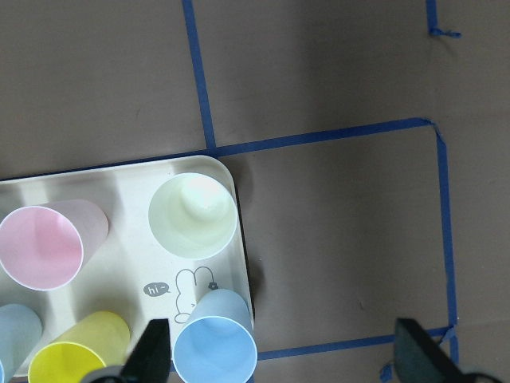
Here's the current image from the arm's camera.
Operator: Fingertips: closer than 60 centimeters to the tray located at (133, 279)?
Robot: yes
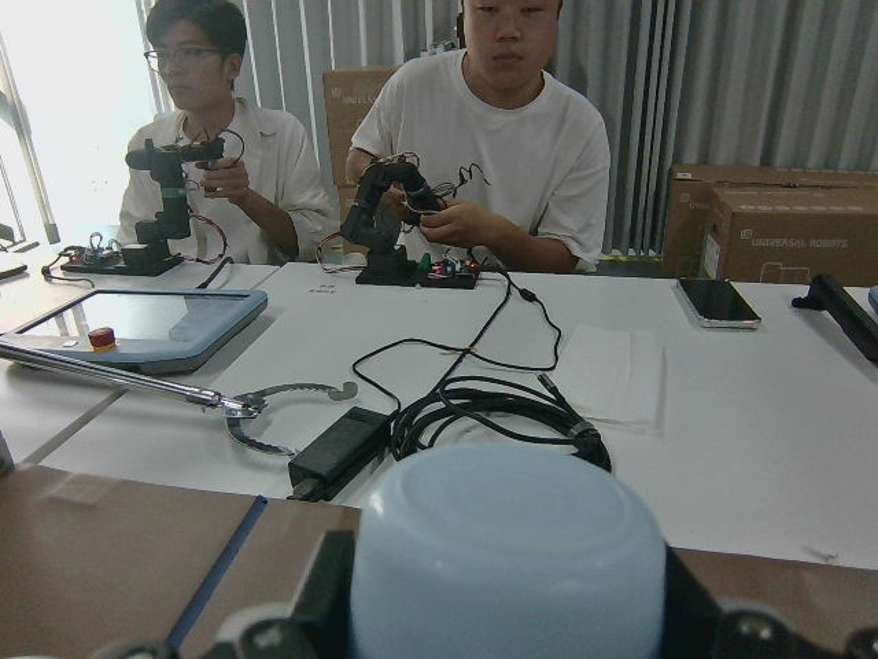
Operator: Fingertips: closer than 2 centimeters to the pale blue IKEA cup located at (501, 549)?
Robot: no
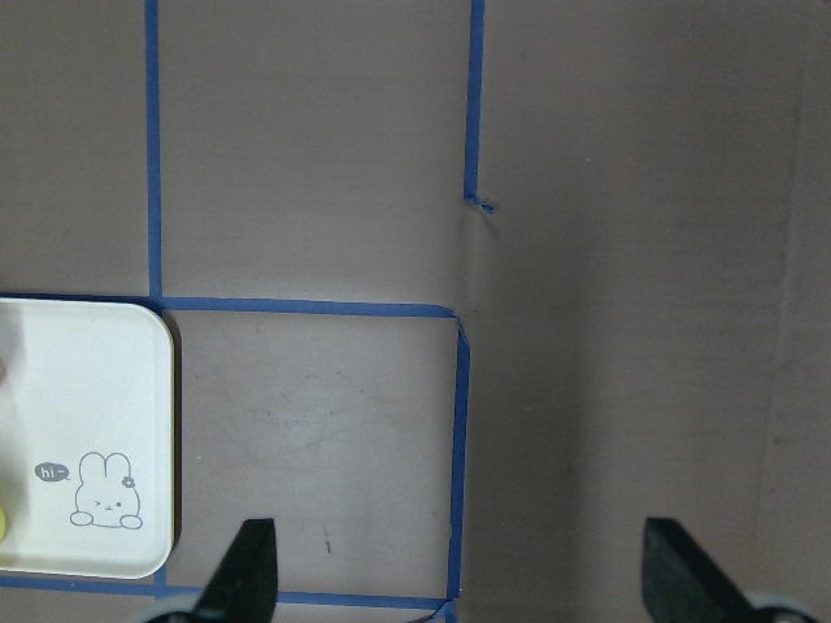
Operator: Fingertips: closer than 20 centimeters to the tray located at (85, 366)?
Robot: no
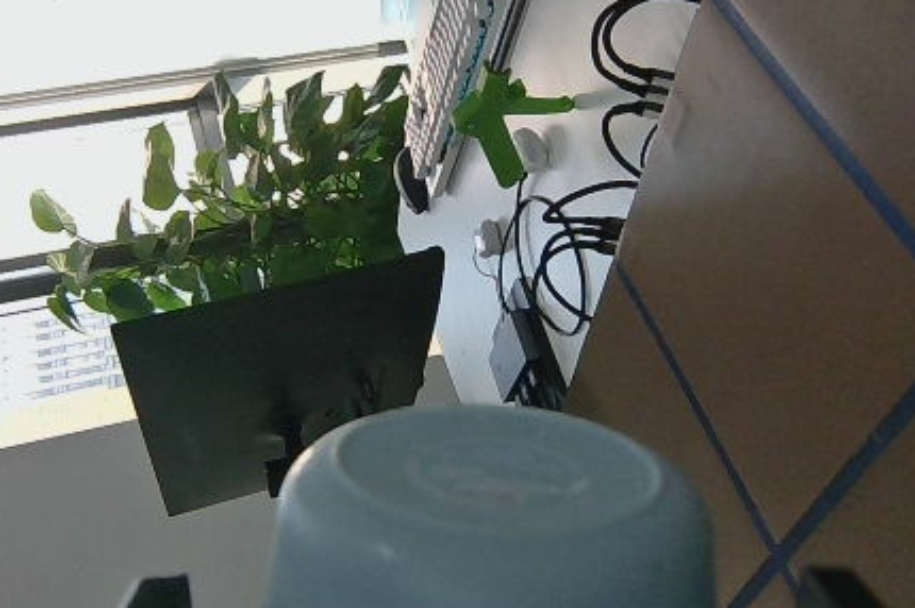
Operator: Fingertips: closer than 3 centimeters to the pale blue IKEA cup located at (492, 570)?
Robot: no
